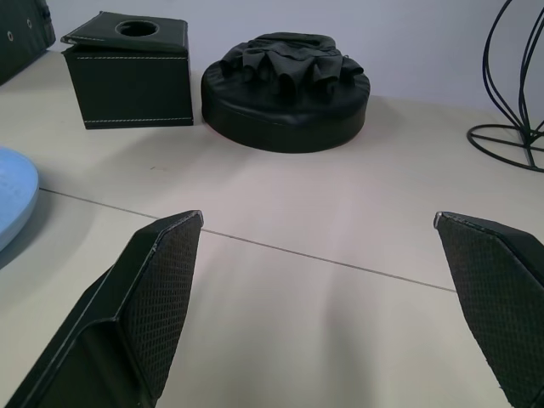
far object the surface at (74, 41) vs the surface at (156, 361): The surface at (74, 41)
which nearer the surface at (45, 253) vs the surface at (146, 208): The surface at (45, 253)
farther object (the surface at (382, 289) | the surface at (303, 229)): The surface at (303, 229)
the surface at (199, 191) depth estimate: 287 mm
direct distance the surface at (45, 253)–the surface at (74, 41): 216 mm
